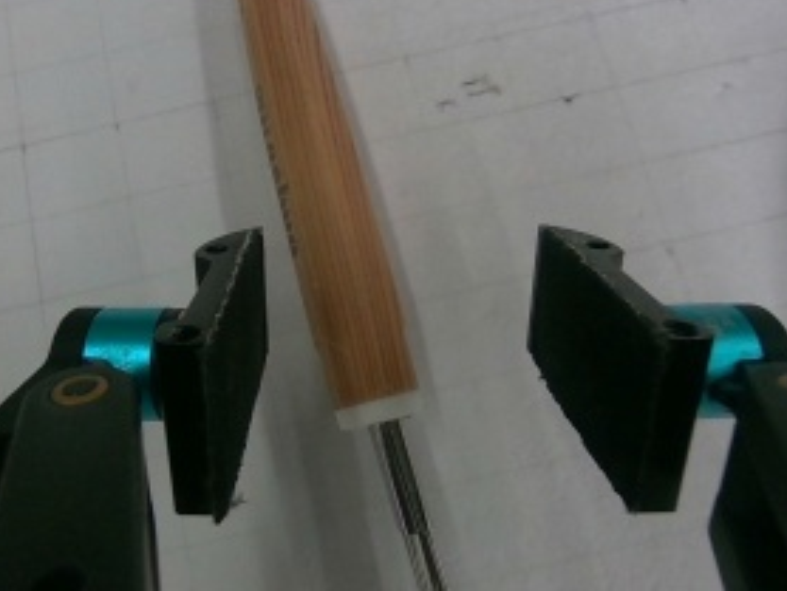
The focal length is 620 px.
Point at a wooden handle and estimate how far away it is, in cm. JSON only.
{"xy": [346, 287], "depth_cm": 11.7}
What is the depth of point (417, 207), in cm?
14.3
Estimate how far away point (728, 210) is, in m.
0.140
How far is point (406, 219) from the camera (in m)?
0.142
